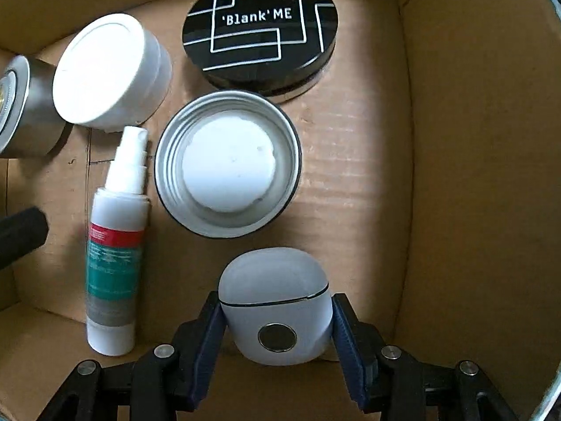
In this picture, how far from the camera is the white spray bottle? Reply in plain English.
Approximately 12.1 cm.
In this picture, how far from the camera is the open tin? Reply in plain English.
Approximately 11.1 cm.
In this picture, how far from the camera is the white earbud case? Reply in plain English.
Approximately 8.8 cm.
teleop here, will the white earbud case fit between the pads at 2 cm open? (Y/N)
N
